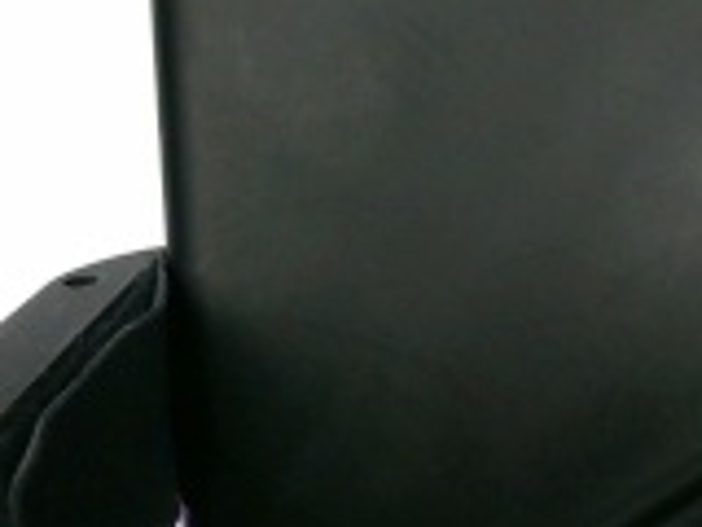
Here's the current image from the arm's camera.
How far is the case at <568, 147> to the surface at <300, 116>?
~2.2 centimetres.
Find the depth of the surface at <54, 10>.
~19.4 centimetres.
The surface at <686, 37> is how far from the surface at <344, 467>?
~4.6 centimetres.
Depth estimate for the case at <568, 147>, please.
~7.7 centimetres.
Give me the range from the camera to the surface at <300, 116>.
~7.9 centimetres.
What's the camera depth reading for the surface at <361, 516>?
~8.3 centimetres.
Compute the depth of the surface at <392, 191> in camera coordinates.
~7.9 centimetres.
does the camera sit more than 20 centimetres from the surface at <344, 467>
No.
